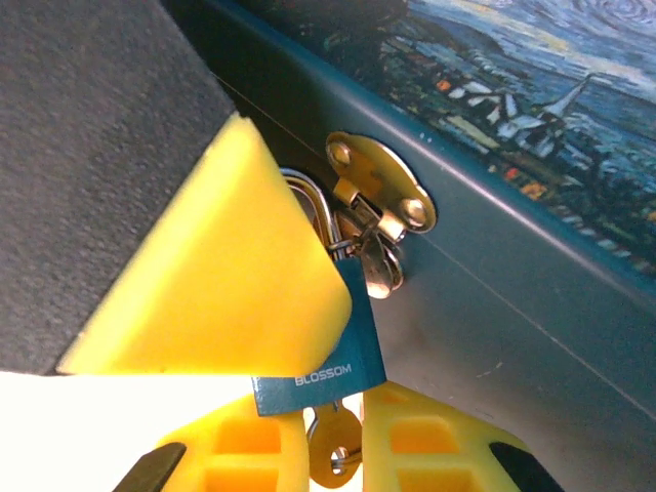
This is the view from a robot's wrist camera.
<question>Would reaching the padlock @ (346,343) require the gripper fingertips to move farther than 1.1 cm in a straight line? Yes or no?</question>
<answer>yes</answer>
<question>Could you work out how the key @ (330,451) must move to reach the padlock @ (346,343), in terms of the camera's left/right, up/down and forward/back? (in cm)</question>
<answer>0.3 right / 2.2 up / 0.4 back</answer>
